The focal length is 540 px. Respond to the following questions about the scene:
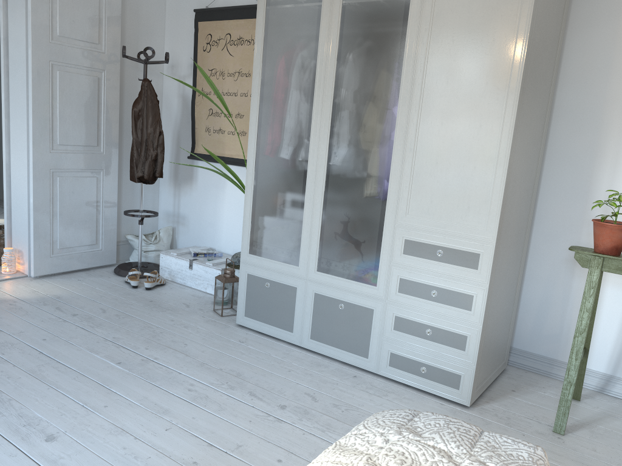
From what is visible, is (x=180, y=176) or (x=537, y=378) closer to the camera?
(x=537, y=378)

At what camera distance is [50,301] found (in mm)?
3364

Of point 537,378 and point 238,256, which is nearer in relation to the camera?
point 537,378

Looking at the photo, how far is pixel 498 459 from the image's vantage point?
39.2 inches

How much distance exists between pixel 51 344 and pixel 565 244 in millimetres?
2706

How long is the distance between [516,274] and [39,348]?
2.42 m

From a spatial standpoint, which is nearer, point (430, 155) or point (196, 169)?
point (430, 155)

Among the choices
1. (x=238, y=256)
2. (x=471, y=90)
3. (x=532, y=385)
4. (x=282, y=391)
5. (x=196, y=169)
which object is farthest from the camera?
(x=196, y=169)

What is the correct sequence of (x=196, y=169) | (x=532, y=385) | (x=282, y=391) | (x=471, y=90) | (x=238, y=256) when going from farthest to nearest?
(x=196, y=169) > (x=238, y=256) > (x=532, y=385) > (x=282, y=391) > (x=471, y=90)

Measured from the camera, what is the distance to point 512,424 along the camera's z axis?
235 centimetres

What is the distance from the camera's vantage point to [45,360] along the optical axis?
8.42 feet

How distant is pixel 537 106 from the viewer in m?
2.47

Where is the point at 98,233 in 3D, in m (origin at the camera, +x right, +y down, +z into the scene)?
(-1.62, -0.07, 4.12)

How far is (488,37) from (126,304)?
2574mm

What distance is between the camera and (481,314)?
2.37m

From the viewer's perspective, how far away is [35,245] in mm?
3721

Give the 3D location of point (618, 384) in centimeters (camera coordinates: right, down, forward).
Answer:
(156, 72, 274)

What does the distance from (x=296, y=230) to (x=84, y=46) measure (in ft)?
8.66

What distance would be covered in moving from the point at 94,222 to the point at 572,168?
3256 mm

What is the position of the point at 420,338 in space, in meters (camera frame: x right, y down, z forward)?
(0.52, 0.46, 2.55)

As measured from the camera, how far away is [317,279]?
2.85 metres

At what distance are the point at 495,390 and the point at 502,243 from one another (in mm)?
775

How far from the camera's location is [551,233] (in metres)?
2.86
